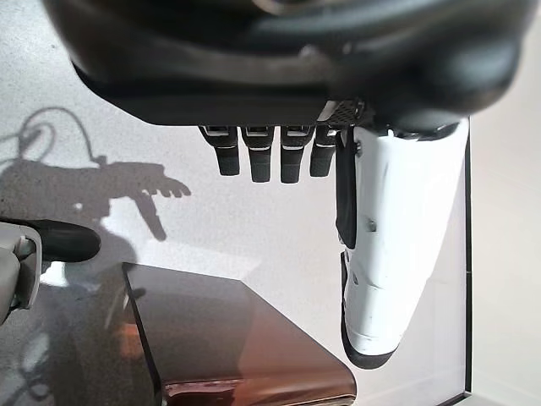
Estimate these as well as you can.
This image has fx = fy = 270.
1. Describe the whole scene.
A robotic hand with black fingers and a white thumb-like part reaches in from the top of the view. Below it is a glossy, boxy object in dark brown and reddish tones, and part of another black and white device shows at the left edge. Strong light casts the shadow of a robotic arm and hand on the pale speckled surface.
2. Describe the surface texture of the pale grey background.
It looks finely speckled, with small darker flecks over a pale grey surface.
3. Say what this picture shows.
A black and white robotic hand is seen close up above a pale surface, with a shiny brownish object below it.
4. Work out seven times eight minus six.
50
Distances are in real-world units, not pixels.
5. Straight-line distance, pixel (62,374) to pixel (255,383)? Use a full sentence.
Pixel (62,374) and pixel (255,383) are 407 mm apart.
